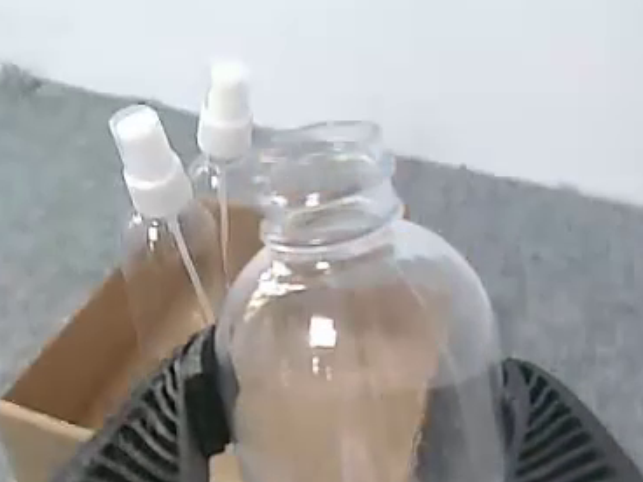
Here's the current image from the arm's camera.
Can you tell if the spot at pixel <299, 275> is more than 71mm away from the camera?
yes
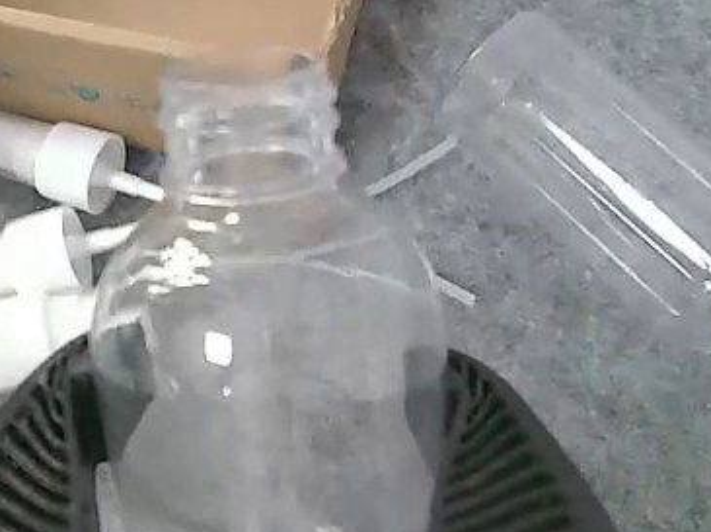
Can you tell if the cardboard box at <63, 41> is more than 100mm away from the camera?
yes
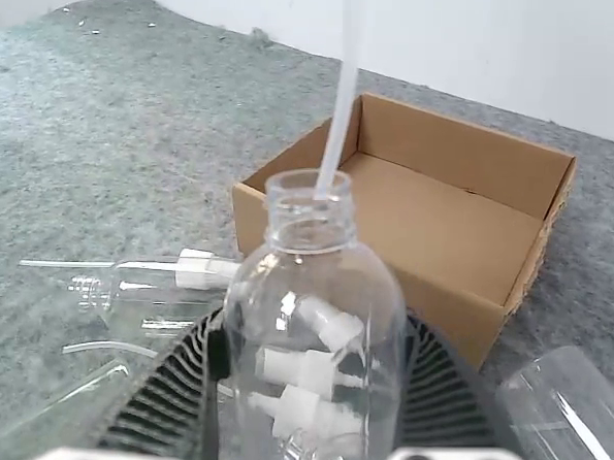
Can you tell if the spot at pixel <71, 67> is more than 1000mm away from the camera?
no
